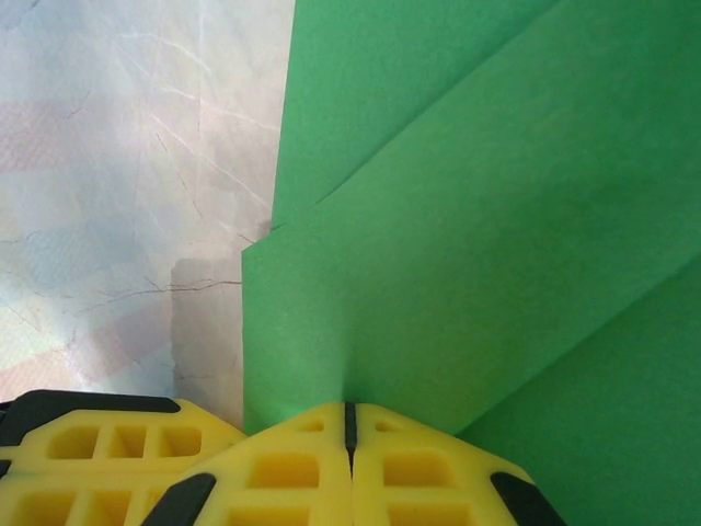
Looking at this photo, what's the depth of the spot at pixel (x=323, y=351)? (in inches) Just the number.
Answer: 3.5
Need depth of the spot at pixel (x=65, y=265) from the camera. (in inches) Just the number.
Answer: 6.1
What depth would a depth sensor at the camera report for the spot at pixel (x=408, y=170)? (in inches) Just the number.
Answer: 2.6
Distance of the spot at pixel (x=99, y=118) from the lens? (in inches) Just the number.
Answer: 4.4
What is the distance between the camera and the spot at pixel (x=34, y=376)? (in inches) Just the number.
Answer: 8.8
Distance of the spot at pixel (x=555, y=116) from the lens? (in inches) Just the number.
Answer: 2.1
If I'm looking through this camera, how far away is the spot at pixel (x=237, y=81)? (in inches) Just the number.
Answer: 3.2
